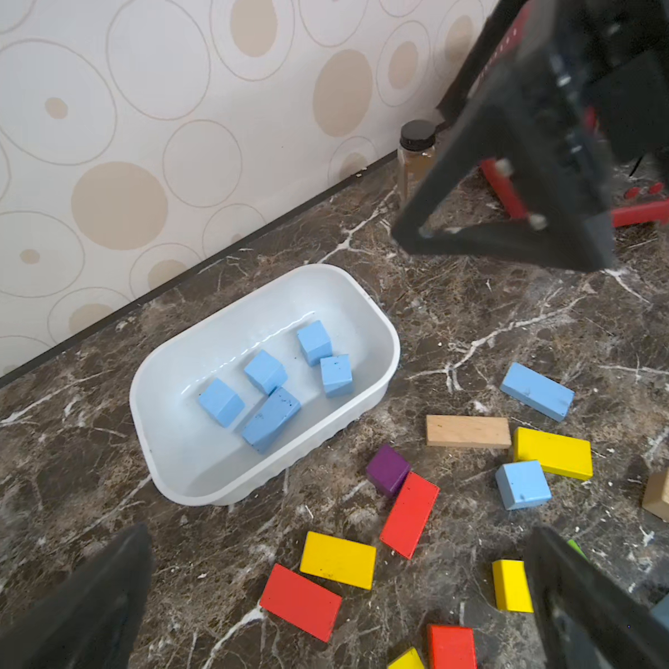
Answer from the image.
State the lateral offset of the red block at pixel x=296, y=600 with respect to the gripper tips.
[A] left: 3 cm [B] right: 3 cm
A
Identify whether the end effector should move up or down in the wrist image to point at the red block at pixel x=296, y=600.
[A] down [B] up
A
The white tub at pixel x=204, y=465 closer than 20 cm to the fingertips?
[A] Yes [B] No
B
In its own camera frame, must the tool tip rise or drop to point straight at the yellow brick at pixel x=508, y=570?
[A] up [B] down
B
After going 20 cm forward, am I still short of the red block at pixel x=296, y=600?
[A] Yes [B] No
B
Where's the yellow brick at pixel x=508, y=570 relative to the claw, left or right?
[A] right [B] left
A
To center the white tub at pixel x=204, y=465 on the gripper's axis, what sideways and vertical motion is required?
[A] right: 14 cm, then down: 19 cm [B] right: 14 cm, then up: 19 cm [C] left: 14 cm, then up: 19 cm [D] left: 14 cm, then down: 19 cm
D
